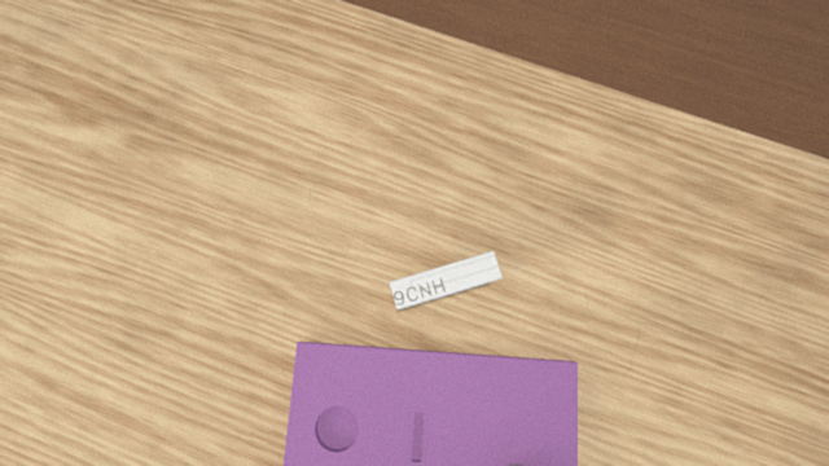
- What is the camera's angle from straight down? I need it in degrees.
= 10
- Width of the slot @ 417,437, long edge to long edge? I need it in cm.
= 0.7
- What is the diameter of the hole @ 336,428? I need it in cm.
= 3.2
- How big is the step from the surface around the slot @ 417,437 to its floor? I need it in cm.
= 0.4
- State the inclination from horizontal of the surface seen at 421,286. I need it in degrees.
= 0
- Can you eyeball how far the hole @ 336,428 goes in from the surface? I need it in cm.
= 0.7
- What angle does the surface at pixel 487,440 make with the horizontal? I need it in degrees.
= 0
